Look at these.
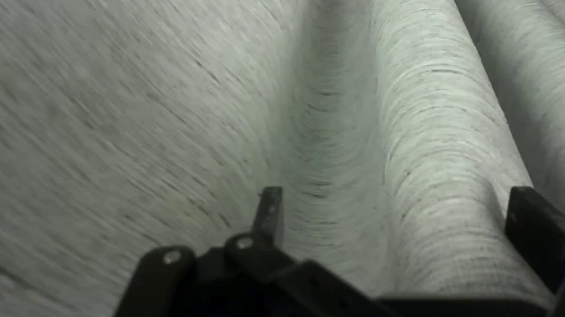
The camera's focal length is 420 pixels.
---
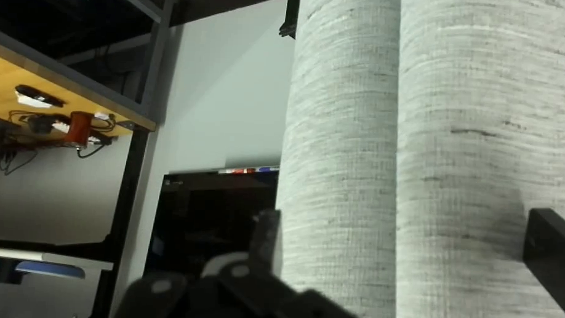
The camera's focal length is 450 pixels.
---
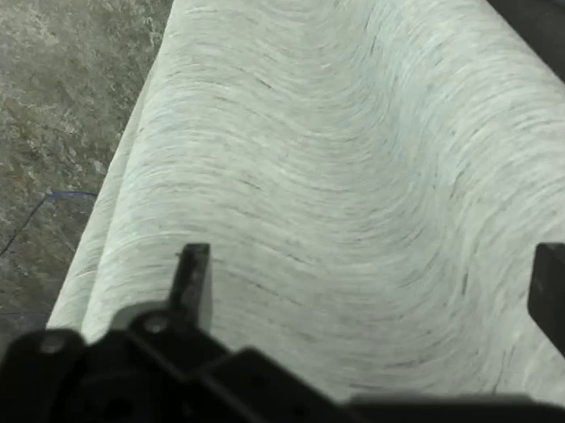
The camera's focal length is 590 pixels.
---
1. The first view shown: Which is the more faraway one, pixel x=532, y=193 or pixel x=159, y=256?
Pixel x=532, y=193
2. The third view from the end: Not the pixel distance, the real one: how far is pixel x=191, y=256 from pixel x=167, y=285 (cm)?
Approximately 1.3 cm
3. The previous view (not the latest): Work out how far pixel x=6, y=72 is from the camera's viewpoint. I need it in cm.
Approximately 158.5 cm
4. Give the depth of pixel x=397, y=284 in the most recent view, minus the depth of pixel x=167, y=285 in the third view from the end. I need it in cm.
19.4 cm
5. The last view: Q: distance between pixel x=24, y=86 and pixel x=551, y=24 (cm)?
Approximately 142.3 cm
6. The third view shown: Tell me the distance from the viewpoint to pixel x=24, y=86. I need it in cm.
Approximately 158.9 cm
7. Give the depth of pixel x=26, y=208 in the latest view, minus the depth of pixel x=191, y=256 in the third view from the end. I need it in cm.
171.2 cm
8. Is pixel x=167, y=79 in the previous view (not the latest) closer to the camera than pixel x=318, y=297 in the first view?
No
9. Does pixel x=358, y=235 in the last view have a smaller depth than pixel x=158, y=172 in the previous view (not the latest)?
Yes
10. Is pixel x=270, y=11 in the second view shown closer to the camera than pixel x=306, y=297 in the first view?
No
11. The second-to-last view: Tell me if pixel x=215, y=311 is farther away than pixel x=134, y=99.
No
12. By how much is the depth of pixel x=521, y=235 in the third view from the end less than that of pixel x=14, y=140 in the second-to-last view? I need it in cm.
205.4 cm
